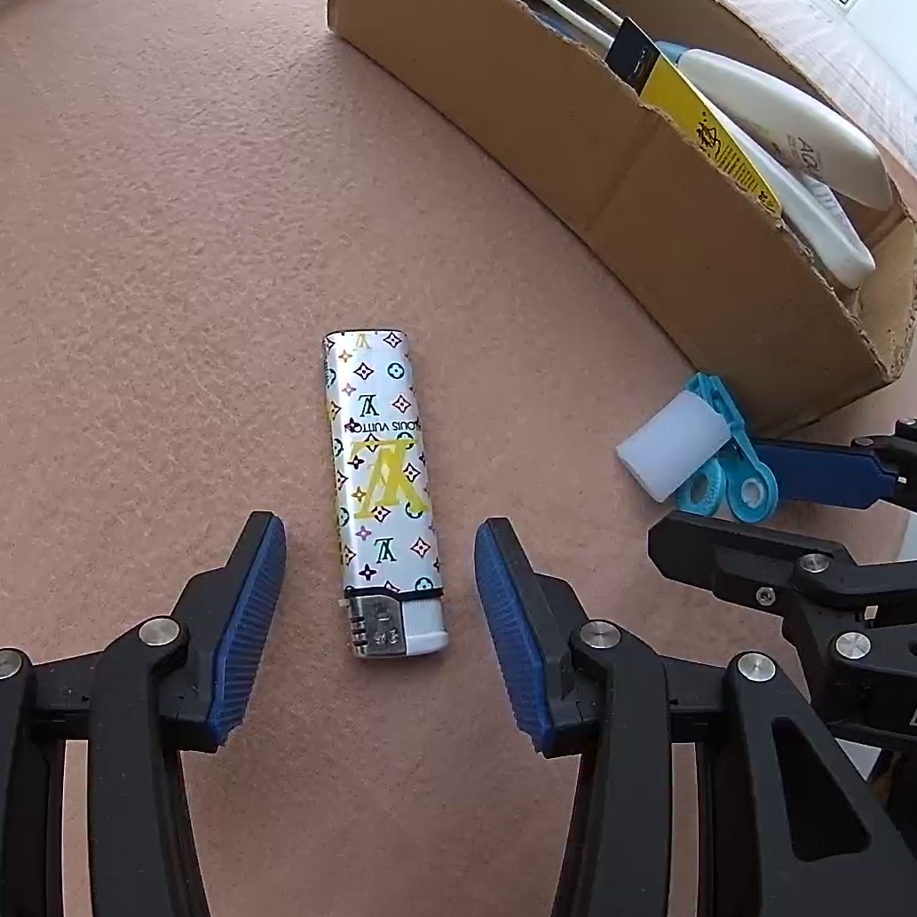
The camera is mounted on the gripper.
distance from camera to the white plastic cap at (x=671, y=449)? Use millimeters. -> approx. 141mm
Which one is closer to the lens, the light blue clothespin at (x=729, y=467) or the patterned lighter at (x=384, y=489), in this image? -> the patterned lighter
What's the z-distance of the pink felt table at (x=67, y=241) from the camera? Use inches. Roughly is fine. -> approx. 6in
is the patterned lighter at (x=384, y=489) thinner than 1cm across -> no
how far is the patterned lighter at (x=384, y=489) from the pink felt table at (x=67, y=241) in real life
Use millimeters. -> approx. 125mm
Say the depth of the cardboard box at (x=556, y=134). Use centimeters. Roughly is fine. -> approx. 16cm
